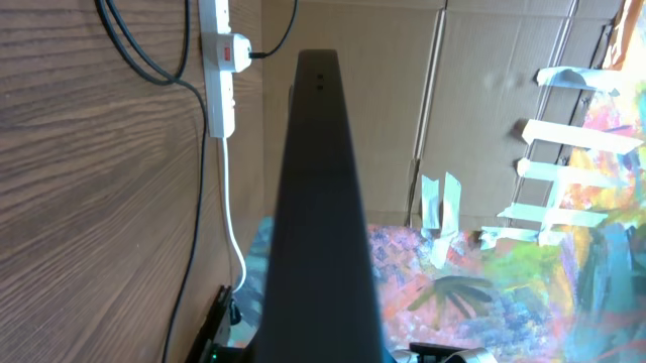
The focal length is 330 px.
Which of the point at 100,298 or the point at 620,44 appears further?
the point at 620,44

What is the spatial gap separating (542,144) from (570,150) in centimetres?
8.5

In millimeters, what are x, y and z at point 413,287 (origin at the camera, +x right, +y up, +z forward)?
(303, -359, 1109)

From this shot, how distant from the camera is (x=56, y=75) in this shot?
217 mm

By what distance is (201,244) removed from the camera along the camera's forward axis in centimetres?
49.6

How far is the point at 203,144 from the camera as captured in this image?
0.478 metres

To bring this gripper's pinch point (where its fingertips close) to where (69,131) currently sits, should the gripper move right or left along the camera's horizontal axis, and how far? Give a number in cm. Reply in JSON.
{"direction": "left", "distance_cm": 18.0}

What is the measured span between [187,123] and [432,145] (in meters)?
0.693

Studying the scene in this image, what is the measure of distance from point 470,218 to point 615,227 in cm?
45.0

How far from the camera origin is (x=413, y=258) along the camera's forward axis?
1.064m

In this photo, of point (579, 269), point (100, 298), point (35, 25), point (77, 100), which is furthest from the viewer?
point (579, 269)

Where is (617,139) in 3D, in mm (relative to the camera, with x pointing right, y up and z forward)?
(812, 118, 897)

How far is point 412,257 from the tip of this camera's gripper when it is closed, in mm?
1031

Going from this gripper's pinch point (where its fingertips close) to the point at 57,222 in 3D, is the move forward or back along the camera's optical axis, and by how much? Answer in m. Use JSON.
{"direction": "forward", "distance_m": 0.130}

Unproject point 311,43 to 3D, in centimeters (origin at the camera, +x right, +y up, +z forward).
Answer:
(-3.1, 35.0, 82.8)

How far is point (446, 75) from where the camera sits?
851mm

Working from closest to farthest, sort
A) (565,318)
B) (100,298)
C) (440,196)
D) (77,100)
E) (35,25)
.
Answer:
(35,25), (77,100), (100,298), (440,196), (565,318)

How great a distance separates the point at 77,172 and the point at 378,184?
801mm

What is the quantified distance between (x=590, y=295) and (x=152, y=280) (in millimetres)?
1355

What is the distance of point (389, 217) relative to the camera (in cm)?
100.5

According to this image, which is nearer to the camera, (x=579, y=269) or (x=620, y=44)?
(x=620, y=44)

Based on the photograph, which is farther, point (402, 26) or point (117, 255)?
point (402, 26)

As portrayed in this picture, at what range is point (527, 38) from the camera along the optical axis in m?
0.812

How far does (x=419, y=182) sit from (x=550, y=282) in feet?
1.973

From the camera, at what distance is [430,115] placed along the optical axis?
88.9 centimetres

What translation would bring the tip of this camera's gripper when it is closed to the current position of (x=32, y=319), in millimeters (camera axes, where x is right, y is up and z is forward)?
(-188, -55, 116)

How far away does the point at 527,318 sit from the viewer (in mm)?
1146
